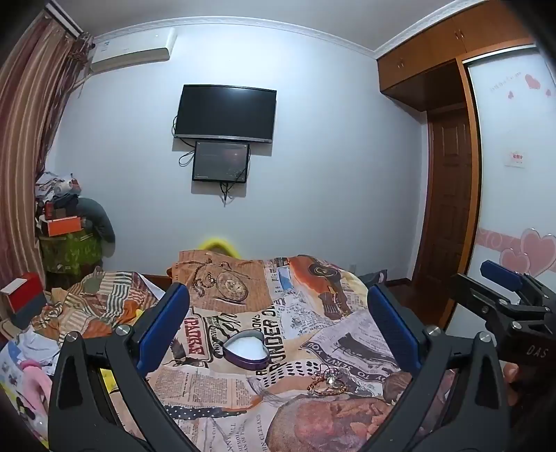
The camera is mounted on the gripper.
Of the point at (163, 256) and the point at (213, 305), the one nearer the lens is the point at (213, 305).
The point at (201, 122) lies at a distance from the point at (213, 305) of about 127cm.
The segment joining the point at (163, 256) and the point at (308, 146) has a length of 146cm.
